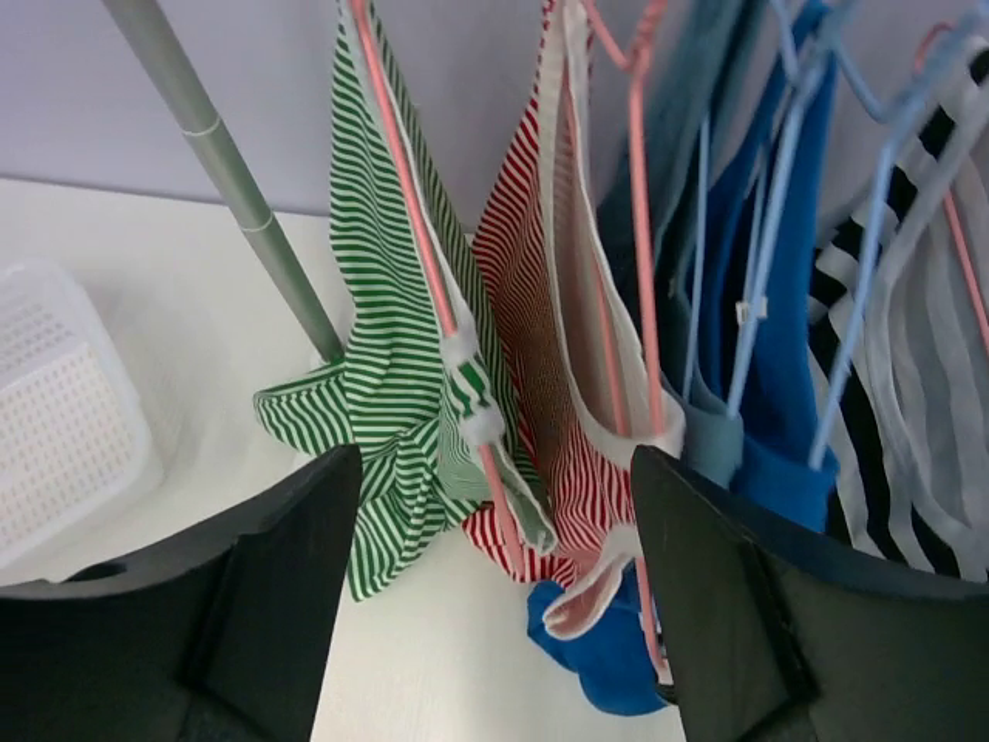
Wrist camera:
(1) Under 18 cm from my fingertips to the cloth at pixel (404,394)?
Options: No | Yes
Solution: No
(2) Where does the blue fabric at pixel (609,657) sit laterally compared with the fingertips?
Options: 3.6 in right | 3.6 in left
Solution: 3.6 in right
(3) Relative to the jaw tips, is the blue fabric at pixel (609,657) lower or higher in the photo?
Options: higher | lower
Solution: lower
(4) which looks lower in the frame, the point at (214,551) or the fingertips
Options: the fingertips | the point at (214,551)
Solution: the point at (214,551)
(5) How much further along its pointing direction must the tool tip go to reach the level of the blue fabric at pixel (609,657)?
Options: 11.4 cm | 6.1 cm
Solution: 6.1 cm
